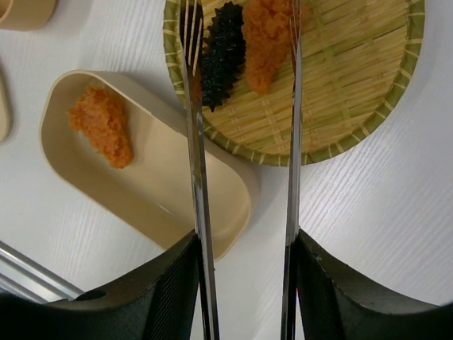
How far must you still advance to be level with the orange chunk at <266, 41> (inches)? The orange chunk at <266, 41> is 5.0 inches ahead.
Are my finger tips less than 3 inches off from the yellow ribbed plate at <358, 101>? No.
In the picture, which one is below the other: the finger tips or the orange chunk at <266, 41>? The finger tips appear below the orange chunk at <266, 41> in the picture.
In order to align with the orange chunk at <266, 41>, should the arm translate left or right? Hmm, right.
